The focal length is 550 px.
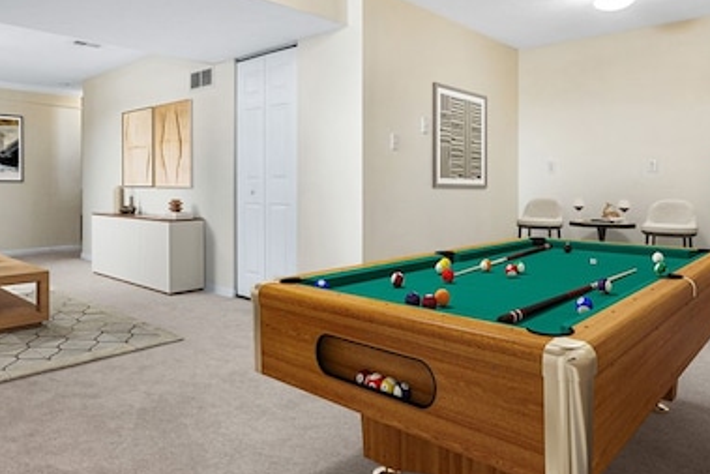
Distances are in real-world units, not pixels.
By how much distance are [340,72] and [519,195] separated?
2897 mm

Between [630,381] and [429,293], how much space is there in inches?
25.4

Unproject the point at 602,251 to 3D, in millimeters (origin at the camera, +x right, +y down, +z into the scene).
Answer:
(1257, 59, 3091)

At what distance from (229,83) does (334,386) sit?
4219mm

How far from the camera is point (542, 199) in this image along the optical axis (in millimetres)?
5809

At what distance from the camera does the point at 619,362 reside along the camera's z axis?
136cm

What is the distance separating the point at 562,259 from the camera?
2.89 meters

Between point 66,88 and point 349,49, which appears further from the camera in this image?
point 66,88

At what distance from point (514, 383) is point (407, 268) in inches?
44.2

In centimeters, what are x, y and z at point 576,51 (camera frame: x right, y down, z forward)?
(220, -189, 576)

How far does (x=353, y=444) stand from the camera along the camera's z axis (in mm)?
2374

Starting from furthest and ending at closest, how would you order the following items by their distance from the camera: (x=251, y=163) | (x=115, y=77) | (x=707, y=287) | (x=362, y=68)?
1. (x=115, y=77)
2. (x=251, y=163)
3. (x=362, y=68)
4. (x=707, y=287)

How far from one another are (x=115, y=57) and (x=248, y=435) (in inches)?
207

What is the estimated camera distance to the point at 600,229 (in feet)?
17.4

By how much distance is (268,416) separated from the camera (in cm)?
261

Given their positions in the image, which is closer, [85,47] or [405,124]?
[405,124]

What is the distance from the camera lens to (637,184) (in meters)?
5.55

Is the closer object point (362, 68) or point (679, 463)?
point (679, 463)

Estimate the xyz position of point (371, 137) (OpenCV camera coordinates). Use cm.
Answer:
(11, -75, 415)

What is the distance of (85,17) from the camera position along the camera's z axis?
12.1 feet

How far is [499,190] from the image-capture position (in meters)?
5.92

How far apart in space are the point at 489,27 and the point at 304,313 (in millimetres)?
4454

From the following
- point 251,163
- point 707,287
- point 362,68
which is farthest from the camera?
point 251,163
